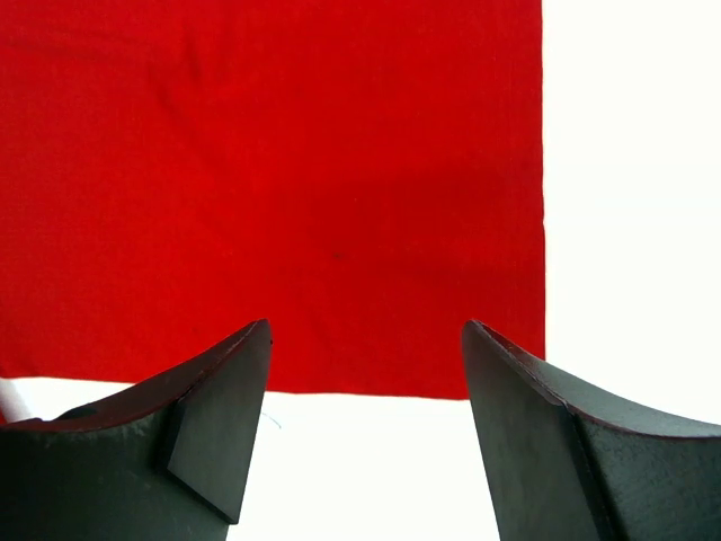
The nearer to the camera, of pixel (354, 429) and pixel (546, 76), is pixel (546, 76).
Of pixel (681, 395) and pixel (144, 489), the one with the larger depth is pixel (681, 395).
The image puts pixel (549, 140) at a depth of twenty-two centimetres.
Of pixel (389, 402) and pixel (364, 62), the one nearer the lens is pixel (364, 62).
The real-world distance between pixel (549, 140) and pixel (354, 429) is approximately twenty centimetres.
Pixel (681, 395) and pixel (364, 62) are twenty-four centimetres apart.
